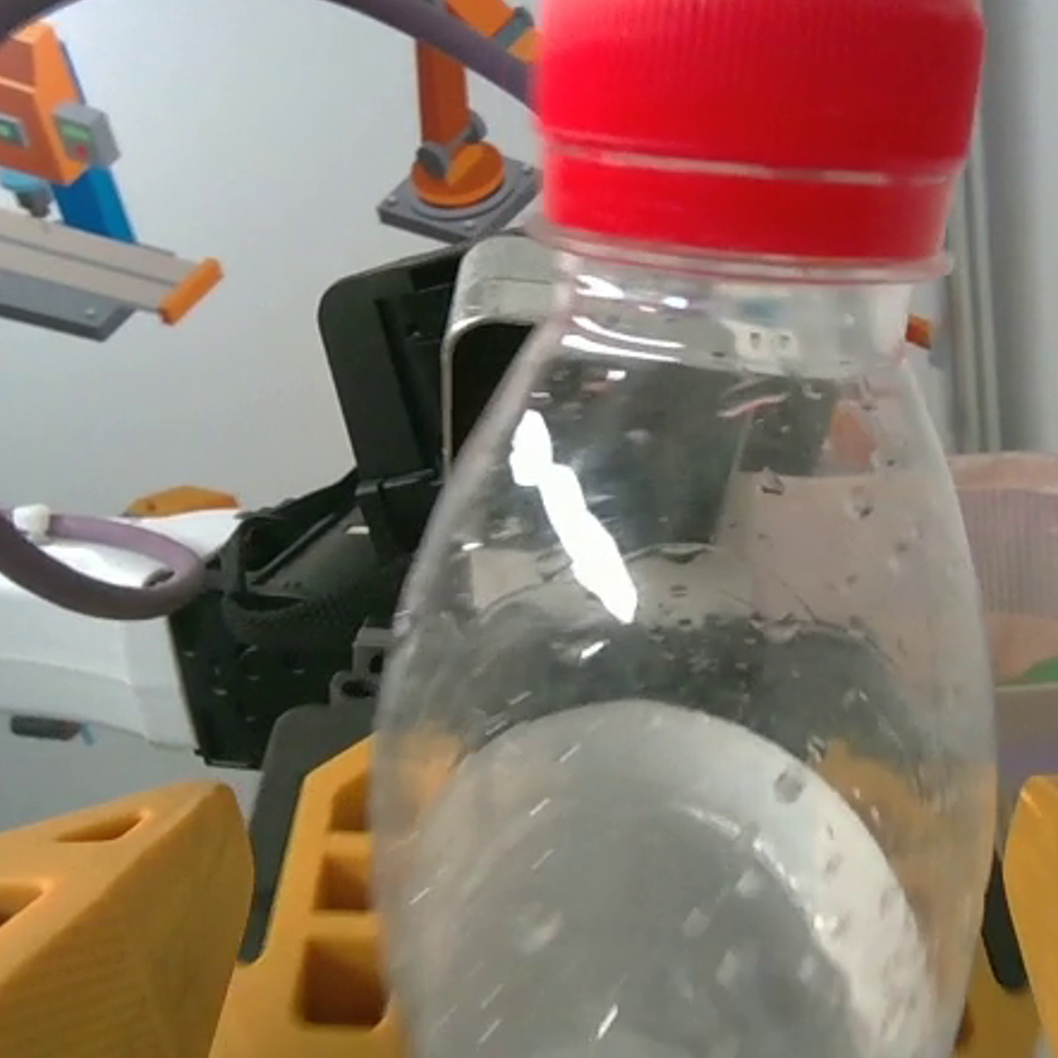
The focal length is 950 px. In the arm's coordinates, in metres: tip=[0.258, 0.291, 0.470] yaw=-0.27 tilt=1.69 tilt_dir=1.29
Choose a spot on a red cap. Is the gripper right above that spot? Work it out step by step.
Red cap: at (759, 92)
Spot straight below the gripper: (628, 827)
Offset right in the image ≈ 0.021 m
Offset up in the image ≈ 0.001 m
Image right, in the arm's axes = (cos(yaw), sin(yaw)) = (cos(-0.27), sin(-0.27)) = (0.964, -0.267)
Image up, in the arm's axes = (-sin(yaw), cos(yaw)) = (0.267, 0.964)
Move = offset right · image right + offset up · image up = 0.021 · (0.964, -0.267) + 0.001 · (0.267, 0.964) = (0.021, -0.005) m
Goal = tip + move = (0.258, 0.291) + (0.021, -0.005) = (0.279, 0.286) m
Length of the move = √(0.021² + (-0.005)²) = 0.022 m
Lined up (within 0.02 m)? 0.022 ≥ 0.02, so no
